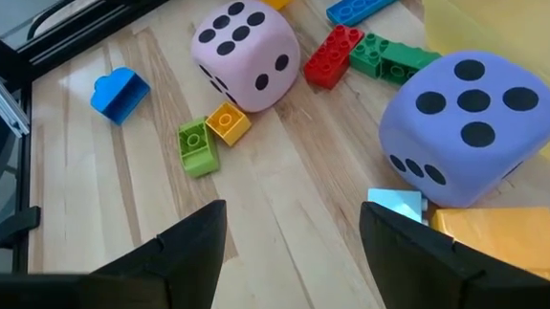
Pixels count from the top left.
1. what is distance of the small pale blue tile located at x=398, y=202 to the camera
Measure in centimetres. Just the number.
23.6
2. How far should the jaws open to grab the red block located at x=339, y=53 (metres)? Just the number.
0.035
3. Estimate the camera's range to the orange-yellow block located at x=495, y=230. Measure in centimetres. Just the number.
19.6
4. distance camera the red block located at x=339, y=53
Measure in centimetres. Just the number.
30.7
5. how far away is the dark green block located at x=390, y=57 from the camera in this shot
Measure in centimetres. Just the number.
27.6
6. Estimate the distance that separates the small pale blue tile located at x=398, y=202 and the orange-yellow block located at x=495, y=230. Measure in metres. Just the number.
0.061
